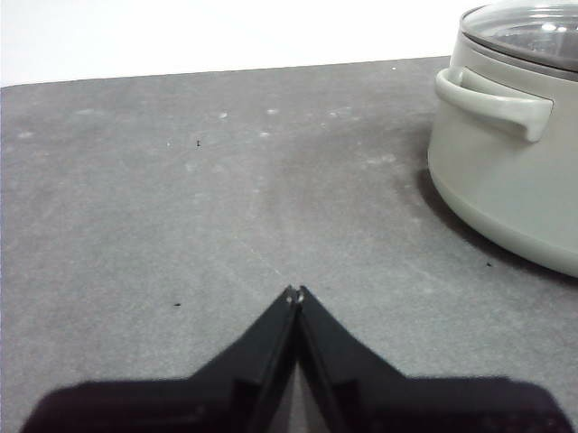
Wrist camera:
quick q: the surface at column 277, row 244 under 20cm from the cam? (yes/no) No
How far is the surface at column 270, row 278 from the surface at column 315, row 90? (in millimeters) Estimated: 398mm.
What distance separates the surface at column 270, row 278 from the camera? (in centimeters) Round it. It's 29cm away.
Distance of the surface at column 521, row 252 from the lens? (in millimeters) Roughly 277mm from the viewpoint.
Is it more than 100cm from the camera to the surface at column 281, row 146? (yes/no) No
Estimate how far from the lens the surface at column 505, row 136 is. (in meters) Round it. Depth: 0.25m.
